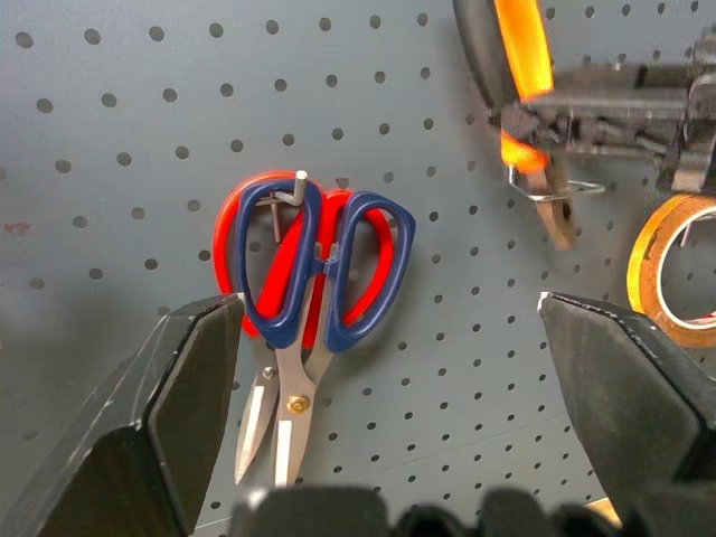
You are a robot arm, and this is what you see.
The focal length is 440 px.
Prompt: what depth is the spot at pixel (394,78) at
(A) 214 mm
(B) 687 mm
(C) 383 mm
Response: A

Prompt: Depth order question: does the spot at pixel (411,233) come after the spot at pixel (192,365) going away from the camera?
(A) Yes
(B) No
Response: A

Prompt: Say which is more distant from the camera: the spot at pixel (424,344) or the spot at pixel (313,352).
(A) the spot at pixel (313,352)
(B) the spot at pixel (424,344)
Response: B

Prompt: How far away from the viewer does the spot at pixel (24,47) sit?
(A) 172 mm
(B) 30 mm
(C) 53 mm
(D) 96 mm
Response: A

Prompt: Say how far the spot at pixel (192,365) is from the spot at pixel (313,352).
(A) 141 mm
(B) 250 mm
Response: A

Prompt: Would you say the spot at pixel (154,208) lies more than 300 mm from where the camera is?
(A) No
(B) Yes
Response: A

